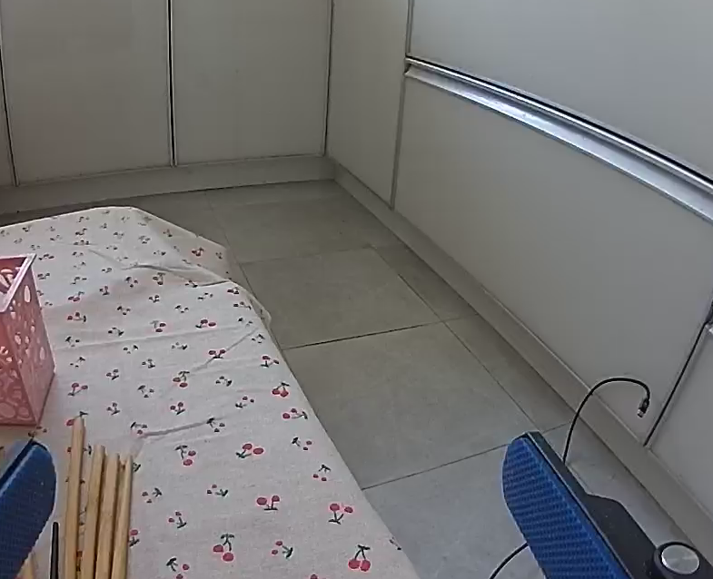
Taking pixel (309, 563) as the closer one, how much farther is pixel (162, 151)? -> ~100.8 cm
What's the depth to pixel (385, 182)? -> ~119.6 cm
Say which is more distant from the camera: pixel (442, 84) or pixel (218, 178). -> pixel (218, 178)
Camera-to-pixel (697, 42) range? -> ~47.0 cm
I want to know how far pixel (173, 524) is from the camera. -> ~29.4 cm
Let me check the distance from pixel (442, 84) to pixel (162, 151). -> ~72.7 cm
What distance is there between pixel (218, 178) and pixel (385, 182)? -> ~46.7 cm
